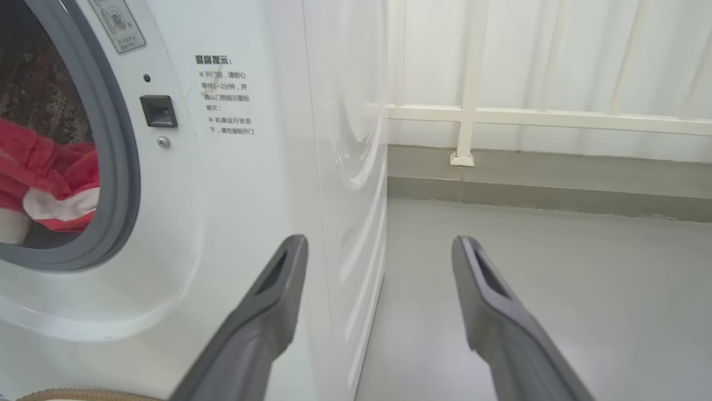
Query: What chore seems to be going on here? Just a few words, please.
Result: Doing laundry
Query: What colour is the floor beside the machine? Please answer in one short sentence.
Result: The floor is grey.
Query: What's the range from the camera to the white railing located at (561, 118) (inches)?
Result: 42.9 inches
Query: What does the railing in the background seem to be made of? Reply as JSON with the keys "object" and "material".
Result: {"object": "railing", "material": "painted metal"}
